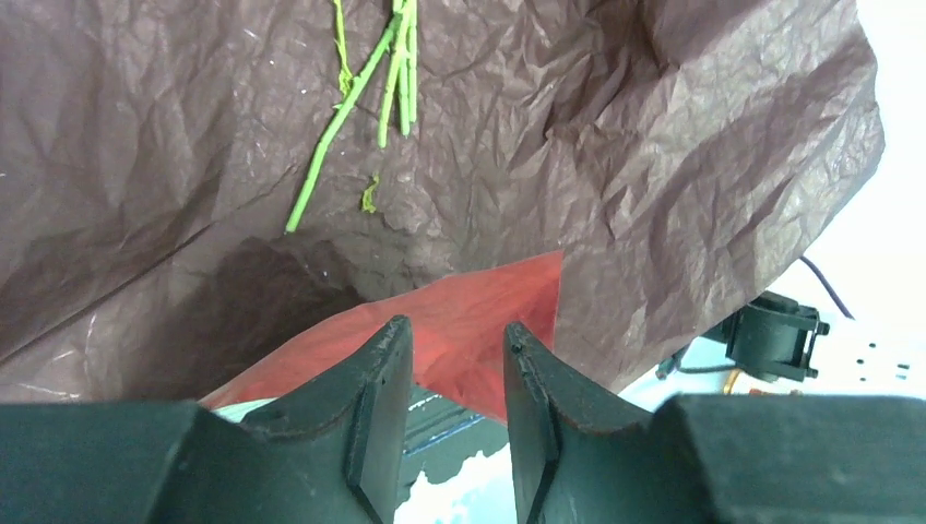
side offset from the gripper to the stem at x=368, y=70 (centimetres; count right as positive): -4.9
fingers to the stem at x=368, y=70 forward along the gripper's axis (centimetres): 16.6
